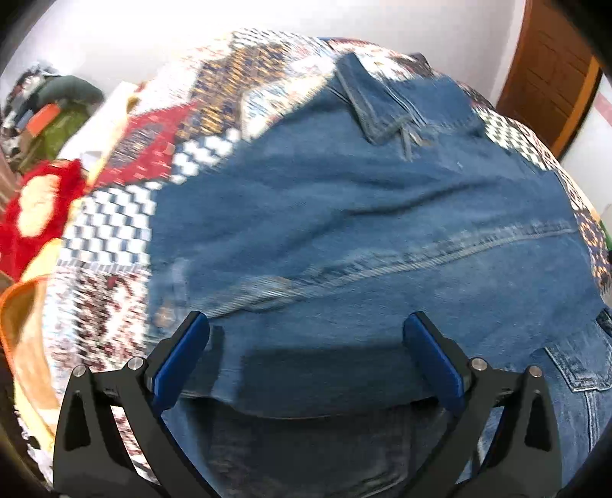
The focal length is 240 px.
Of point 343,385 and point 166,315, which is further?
point 166,315

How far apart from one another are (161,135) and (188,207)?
0.170 m

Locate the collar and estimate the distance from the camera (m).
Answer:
(367, 103), 0.179 m

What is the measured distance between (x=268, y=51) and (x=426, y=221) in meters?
0.480

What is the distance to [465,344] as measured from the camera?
106 mm

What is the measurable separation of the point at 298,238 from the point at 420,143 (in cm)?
15.1

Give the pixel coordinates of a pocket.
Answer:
(581, 363)

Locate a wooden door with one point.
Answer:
(551, 72)

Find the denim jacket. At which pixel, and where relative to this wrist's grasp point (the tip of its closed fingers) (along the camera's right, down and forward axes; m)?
[363,214], offset (0.037, -0.055, 0.016)

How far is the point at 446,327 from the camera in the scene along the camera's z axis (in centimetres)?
11.5

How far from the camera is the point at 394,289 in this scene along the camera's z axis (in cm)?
13.2

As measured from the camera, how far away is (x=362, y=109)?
0.591ft

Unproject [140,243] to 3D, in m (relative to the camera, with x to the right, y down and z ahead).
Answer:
(-0.180, -0.003, 0.209)

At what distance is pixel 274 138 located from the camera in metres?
0.198

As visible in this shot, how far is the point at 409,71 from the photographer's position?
293mm

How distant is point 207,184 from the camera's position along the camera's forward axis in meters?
0.198

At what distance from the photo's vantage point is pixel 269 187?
177 millimetres

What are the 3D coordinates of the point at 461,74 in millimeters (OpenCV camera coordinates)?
(1224, -1353, 1170)

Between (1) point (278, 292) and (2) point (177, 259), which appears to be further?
(2) point (177, 259)

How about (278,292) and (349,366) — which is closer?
(349,366)

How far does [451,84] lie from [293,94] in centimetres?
20.3
